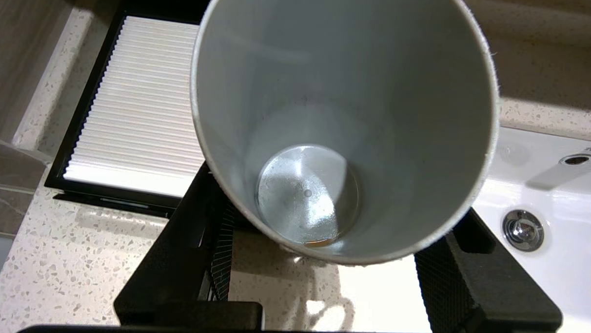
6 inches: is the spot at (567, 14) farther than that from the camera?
Yes
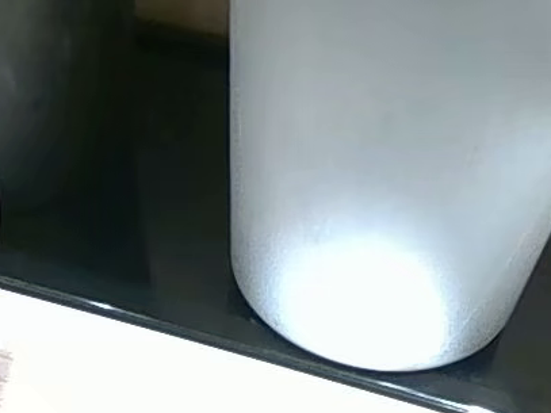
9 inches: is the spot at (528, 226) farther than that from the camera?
No
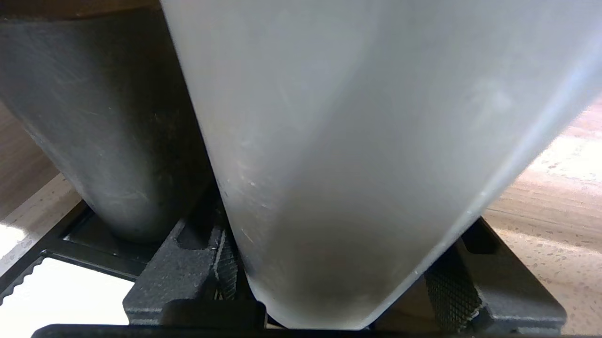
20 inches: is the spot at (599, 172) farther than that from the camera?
No
